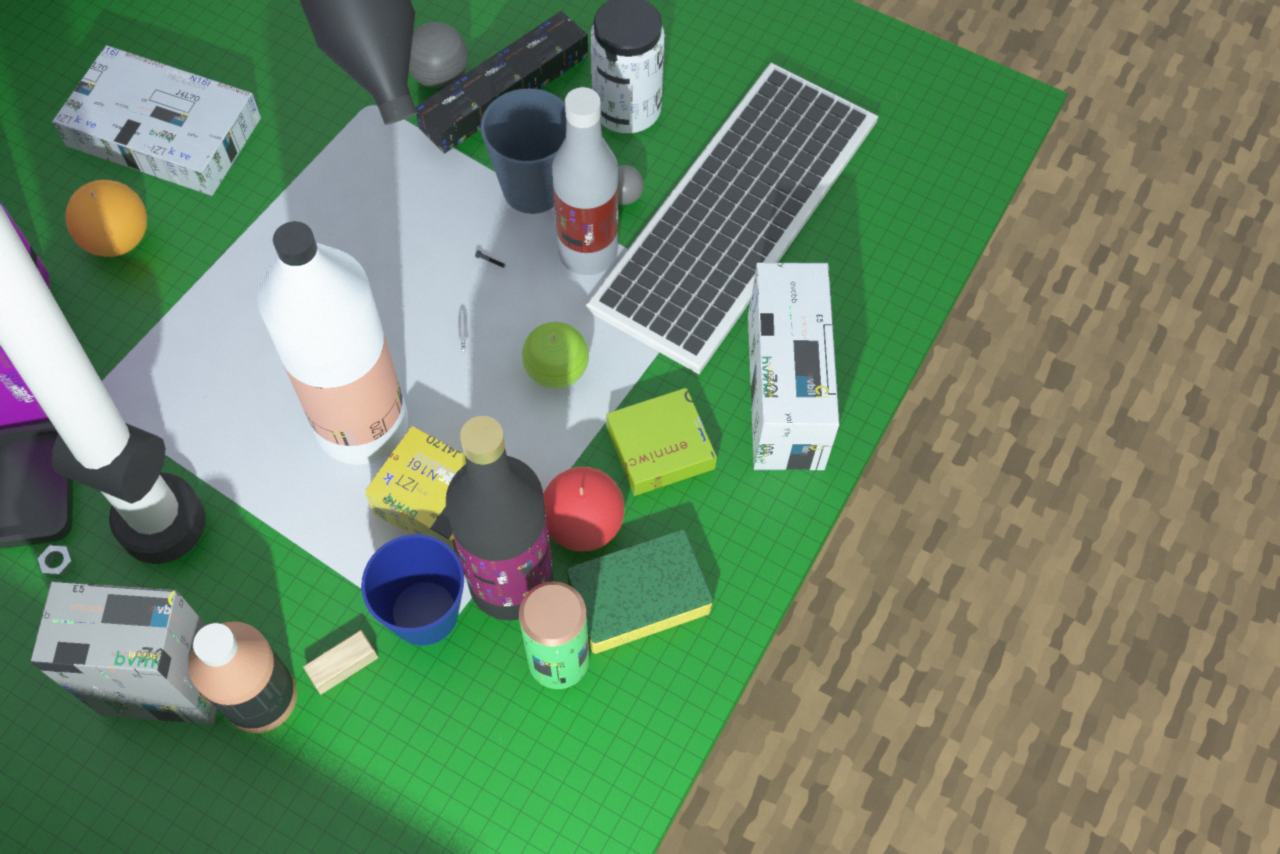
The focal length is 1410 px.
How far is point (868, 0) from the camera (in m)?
2.580
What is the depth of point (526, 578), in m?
1.163
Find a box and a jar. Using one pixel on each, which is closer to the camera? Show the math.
Box: pixel (122, 651), depth ≈ 106.0 cm
Jar: pixel (627, 64), depth ≈ 137.4 cm
Comparison: 106.0 < 137.4
Answer: box
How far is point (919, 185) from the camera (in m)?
1.454
